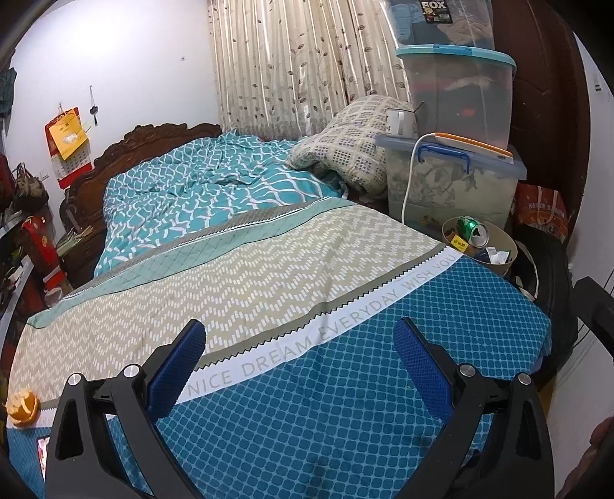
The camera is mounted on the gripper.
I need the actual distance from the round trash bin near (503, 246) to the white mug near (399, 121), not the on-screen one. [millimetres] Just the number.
432
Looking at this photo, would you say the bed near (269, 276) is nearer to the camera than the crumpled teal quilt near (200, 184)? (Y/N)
Y.
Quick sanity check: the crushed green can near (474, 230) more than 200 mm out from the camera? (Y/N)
Y.
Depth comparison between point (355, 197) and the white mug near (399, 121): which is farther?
point (355, 197)
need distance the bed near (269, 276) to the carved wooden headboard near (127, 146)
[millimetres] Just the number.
2082
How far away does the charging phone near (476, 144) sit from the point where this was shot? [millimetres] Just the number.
418
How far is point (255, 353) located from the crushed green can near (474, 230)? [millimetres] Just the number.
491
